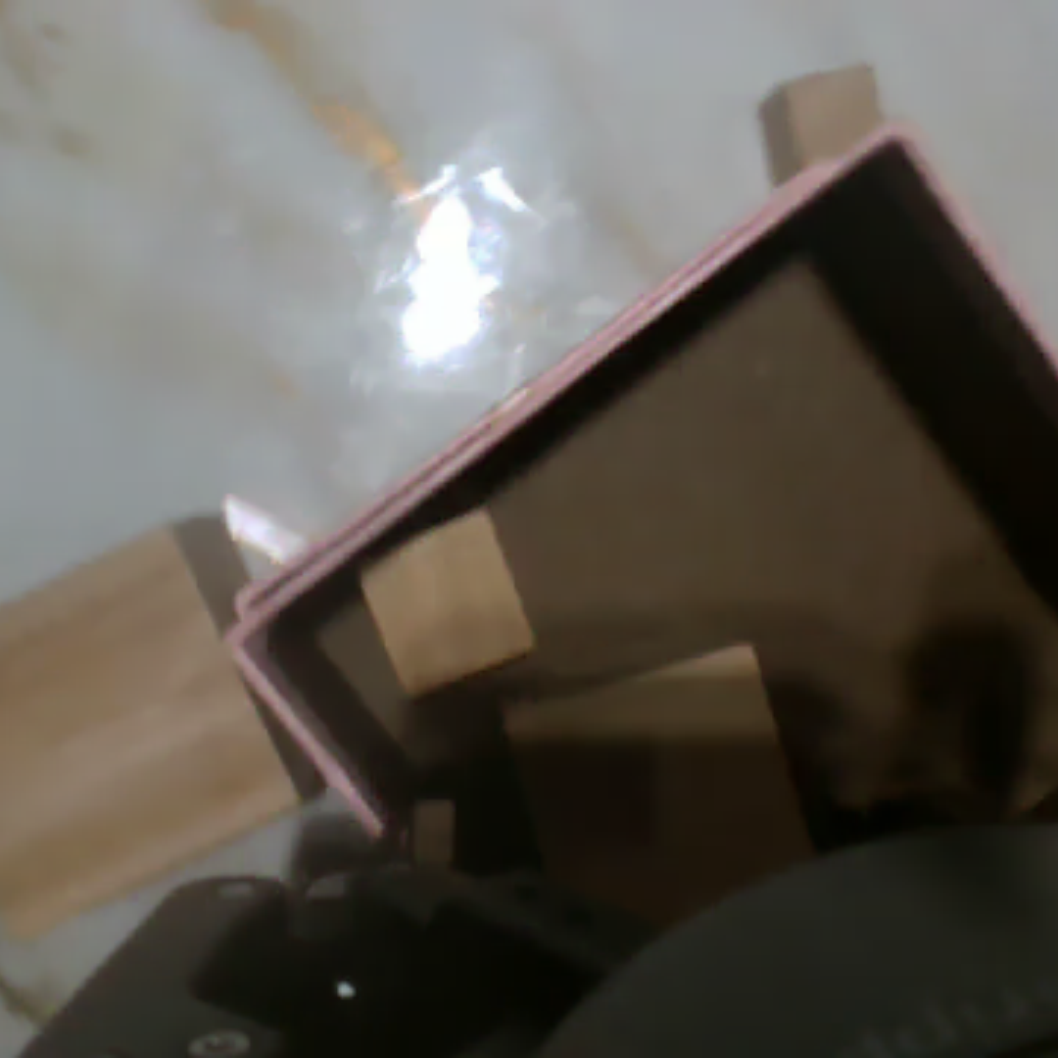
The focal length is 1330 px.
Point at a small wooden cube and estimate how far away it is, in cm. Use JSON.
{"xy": [445, 598], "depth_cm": 26.6}
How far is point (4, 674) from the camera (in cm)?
24.9
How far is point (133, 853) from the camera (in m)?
0.25
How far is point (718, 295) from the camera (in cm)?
29.5
